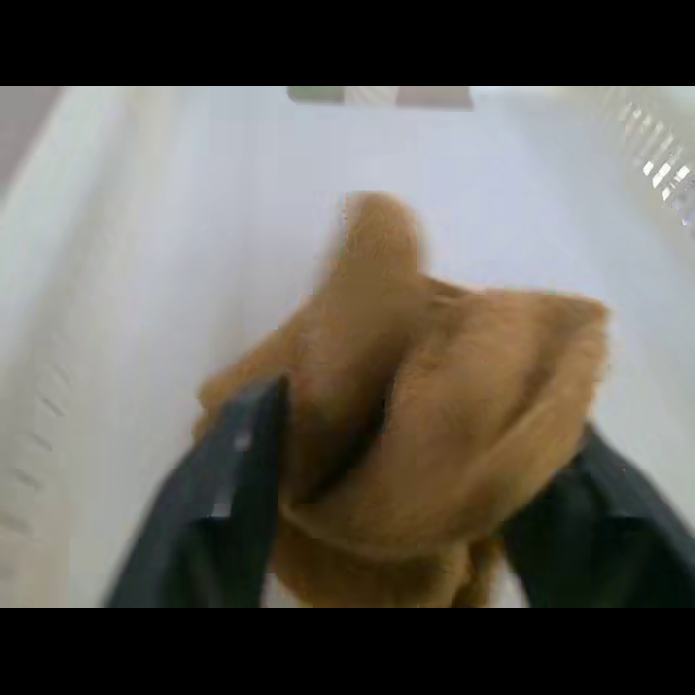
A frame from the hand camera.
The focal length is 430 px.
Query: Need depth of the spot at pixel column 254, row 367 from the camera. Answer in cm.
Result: 11.1
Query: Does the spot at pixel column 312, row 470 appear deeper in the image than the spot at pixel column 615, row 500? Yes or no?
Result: Yes.
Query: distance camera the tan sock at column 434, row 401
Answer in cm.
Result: 6.8
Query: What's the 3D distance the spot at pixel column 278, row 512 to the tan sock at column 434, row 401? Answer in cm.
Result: 4.1
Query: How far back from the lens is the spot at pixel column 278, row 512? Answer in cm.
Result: 8.6
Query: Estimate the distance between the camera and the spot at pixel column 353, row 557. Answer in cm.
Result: 8.0
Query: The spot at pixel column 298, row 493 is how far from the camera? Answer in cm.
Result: 8.8
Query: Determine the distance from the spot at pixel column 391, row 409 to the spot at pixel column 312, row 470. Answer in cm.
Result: 2.4
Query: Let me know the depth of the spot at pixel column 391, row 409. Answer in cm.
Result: 7.6
